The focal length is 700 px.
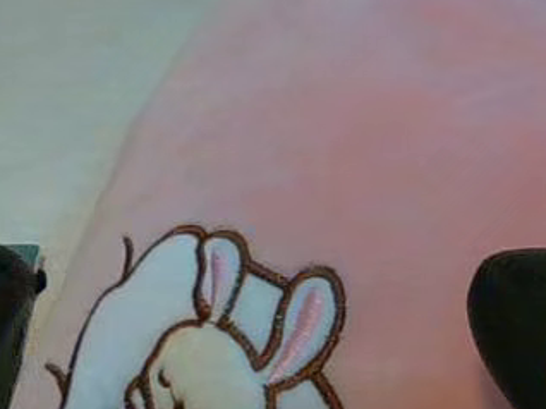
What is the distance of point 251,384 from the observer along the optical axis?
0.15m

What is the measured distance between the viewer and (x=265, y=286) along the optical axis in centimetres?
16.0

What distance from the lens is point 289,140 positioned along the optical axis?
18.9 centimetres

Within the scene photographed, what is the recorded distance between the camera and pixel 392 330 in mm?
142

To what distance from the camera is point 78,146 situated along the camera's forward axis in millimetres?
484

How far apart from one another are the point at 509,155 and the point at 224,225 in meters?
0.07

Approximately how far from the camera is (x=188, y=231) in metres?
0.18

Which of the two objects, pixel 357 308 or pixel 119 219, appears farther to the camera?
pixel 119 219

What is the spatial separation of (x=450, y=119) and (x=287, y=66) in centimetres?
6.2

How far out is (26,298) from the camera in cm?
9.9

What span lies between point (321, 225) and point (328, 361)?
34mm

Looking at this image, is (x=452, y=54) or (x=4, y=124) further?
(x=4, y=124)

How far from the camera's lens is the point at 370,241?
15.6 centimetres

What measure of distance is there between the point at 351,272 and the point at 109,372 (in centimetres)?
6.1

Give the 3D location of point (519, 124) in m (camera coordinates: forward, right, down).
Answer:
(0.164, 0.055, -0.018)

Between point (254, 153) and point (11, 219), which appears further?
point (11, 219)

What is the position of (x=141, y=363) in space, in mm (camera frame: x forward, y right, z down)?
(160, -31, 37)

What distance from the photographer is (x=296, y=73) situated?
0.21m

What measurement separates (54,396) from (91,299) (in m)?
0.03

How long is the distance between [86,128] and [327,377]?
0.40 metres

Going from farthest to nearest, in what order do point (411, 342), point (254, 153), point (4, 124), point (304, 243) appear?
point (4, 124) → point (254, 153) → point (304, 243) → point (411, 342)

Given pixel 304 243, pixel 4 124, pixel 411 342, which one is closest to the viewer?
pixel 411 342

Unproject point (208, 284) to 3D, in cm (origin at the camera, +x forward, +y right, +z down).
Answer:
(16.7, -1.6, 1.9)
